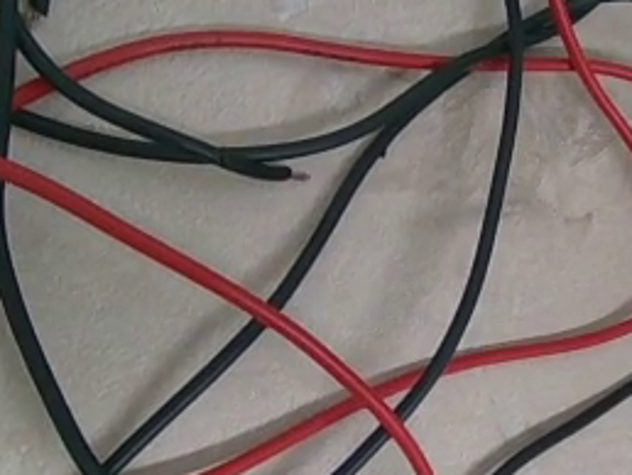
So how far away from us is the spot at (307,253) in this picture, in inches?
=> 7.5 in.
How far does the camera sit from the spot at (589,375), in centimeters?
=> 22.1 cm.
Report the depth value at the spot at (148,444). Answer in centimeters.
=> 17.8 cm.
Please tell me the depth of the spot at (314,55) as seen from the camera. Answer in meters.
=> 0.198 m.
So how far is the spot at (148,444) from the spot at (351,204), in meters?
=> 0.062 m.
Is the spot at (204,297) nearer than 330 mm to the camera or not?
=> Yes.
